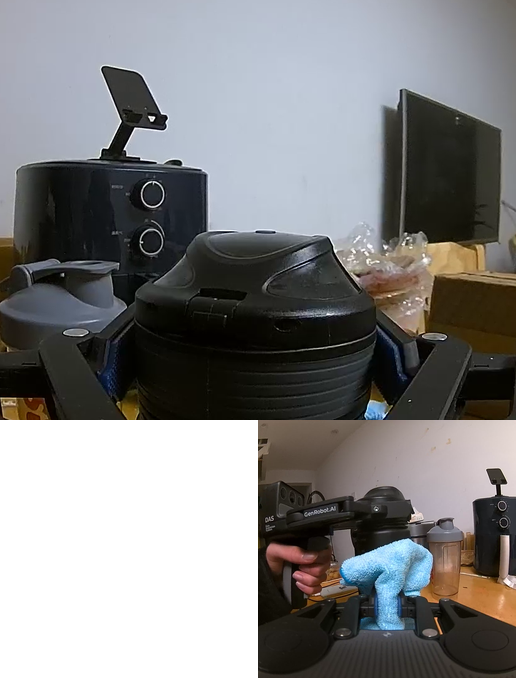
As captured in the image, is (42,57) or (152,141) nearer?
(42,57)

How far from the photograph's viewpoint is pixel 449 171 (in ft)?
5.81

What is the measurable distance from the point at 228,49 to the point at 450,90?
122.5 cm

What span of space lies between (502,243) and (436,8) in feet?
4.38

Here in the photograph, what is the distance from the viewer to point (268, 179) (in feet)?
4.20

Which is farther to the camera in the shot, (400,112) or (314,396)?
(400,112)

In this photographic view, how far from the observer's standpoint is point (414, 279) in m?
0.68

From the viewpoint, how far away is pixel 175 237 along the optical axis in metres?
0.59

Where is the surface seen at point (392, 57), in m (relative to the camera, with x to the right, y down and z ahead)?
(0.507, -0.571, 1.641)

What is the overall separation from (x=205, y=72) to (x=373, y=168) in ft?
2.38

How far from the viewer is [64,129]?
0.91m

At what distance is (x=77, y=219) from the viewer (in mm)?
516

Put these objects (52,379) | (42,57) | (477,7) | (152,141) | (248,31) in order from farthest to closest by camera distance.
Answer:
(477,7) > (248,31) > (152,141) > (42,57) > (52,379)

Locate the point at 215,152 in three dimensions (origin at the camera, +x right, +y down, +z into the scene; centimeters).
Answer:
(-10.7, -14.3, 116.3)

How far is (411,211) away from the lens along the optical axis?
63.05 inches

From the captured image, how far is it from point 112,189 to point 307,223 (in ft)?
3.00

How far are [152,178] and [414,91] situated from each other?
4.804 ft

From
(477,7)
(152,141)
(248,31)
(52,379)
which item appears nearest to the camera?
(52,379)

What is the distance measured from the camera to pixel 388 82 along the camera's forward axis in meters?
1.62

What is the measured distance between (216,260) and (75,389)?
0.155 ft

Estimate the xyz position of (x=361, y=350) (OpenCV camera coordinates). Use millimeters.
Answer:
(24, 32, 102)

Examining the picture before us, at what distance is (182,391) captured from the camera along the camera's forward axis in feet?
0.32

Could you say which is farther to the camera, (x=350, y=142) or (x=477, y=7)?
(x=477, y=7)
